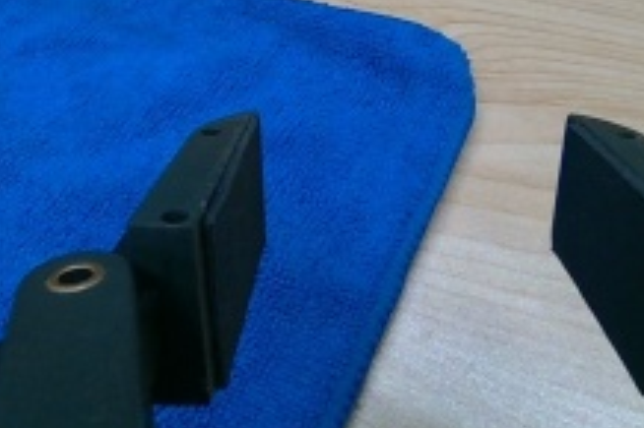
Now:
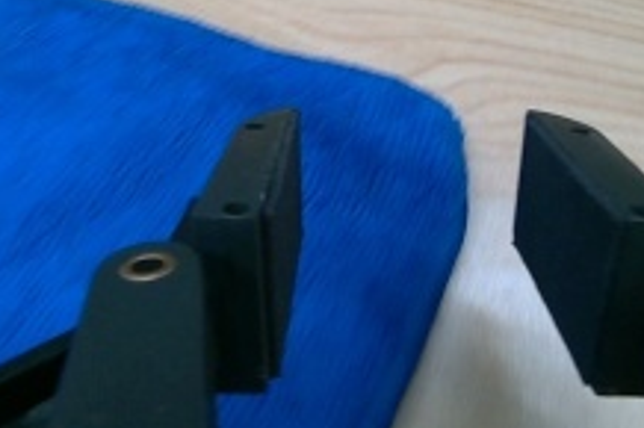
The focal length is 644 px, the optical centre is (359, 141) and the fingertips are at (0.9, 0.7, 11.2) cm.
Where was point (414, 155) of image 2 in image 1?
[436, 67]
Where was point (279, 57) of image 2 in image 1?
[333, 9]
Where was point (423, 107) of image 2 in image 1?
[440, 42]
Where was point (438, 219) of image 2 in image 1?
[455, 106]
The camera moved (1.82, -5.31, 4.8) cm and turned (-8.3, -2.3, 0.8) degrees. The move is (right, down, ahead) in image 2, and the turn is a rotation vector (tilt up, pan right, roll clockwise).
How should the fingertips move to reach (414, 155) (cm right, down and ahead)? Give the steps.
In image 1: (436, 67)
Lens distortion: small
With the camera's turn undone = (436, 67) rotated by (8.3, 2.3, -0.8) degrees = (463, -32)
Parallax in y = -32 - 155 = -187 px
Pixels from centre = -32 - 141 = -173 px
Depth = (focal length * move down - pixels from centre * move ahead) / parallax = (644 * (-5.31) - (-173) * 4.8) / (-187) = (-3419.64 - (-830.4)) / (-187) = -2589.24 / (-187) = 13.8 cm
Right of the camera = (x - centre x) * depth / focal length = (414 - 359) * 13.8 / 644 = 1.2 cm
Down from the camera = (y - centre y) * depth / focal length = (155 - 141) * 13.8 / 644 = 0.3 cm
Offset = (right, down, depth) - fingertips = (1.2, 0.3, 13.8) - (0.9, 0.7, 11.2) = (0.3, -0.4, 2.6) cm
If I closed now, would that point be between the fingertips? no
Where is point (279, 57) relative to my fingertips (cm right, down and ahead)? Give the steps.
In image 1: (333, 9)
Lens distortion: small
With the camera's turn undone = (333, 9) rotated by (8.3, 2.3, -0.8) degrees = (356, -92)
Parallax in y = -92 - 57 = -149 px
Pixels from centre = -92 - 141 = -233 px
Depth = (focal length * move down - pixels from centre * move ahead) / parallax = (644 * (-5.31) - (-233) * 4.8) / (-149) = (-3419.64 - (-1118.4)) / (-149) = -2301.24 / (-149) = 15.4 cm
Right of the camera = (x - centre x) * depth / focal length = (279 - 359) * 15.4 / 644 = -1.9 cm
Down from the camera = (y - centre y) * depth / focal length = (57 - 141) * 15.4 / 644 = -2.0 cm
Offset = (right, down, depth) - fingertips = (-1.9, -2.0, 15.4) - (0.9, 0.7, 11.2) = (-2.8, -2.7, 4.2) cm
If I closed now, would that point be between the fingertips? no
